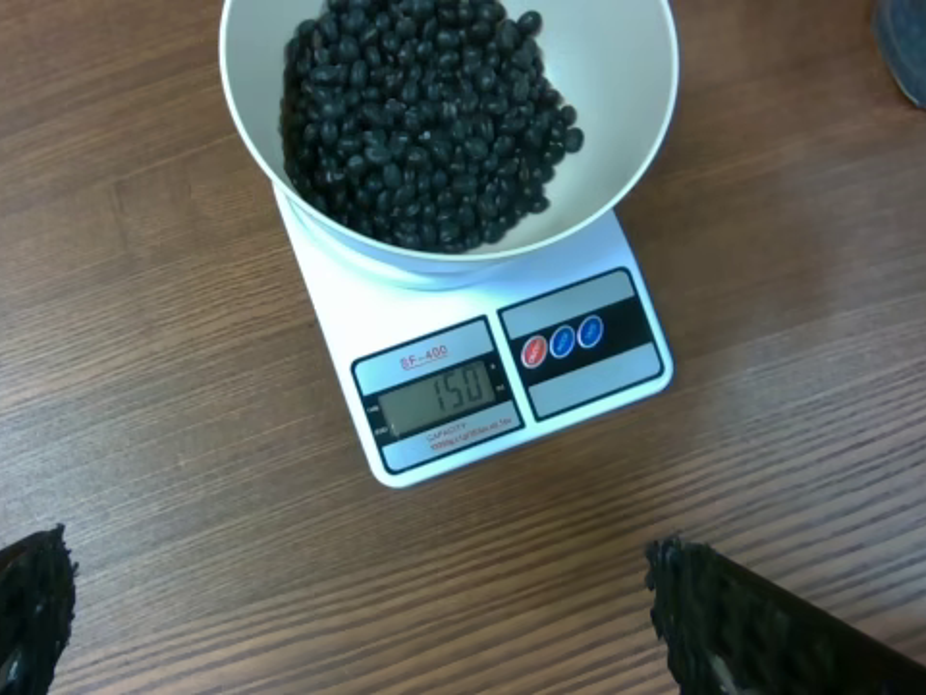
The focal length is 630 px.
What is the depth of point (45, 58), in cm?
33.5
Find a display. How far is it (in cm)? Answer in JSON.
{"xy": [421, 404], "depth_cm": 28.8}
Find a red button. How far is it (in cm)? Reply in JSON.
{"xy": [537, 346], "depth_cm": 29.3}
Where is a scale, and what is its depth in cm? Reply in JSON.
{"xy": [481, 363], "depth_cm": 29.1}
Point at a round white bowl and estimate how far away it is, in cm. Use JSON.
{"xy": [604, 37], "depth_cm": 26.2}
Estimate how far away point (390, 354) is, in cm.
28.8
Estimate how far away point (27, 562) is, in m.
0.08
